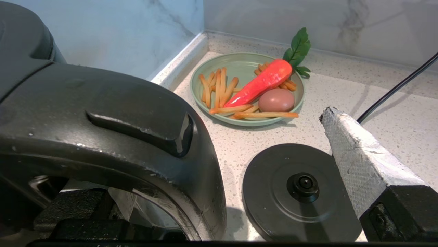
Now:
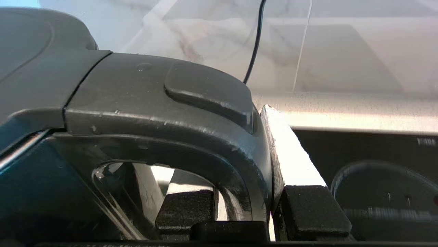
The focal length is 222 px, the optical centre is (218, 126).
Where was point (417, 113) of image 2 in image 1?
out of view
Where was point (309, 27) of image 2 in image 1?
out of view
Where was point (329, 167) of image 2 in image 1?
out of view
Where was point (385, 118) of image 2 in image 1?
out of view
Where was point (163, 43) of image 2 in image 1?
out of view
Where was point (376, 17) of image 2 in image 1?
out of view
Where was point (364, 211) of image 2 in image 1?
out of view
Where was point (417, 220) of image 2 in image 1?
out of view
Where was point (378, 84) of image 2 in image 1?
out of view
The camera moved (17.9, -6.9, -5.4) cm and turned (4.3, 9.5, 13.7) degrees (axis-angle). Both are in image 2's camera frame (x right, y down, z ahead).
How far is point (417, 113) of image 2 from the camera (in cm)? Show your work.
Same point in image 1: out of view, so can't triangulate
Depth by eye ≈ 47.5 cm
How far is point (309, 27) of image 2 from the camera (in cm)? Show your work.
Same point in image 1: out of view, so can't triangulate
Depth by eye ≈ 40.4 cm
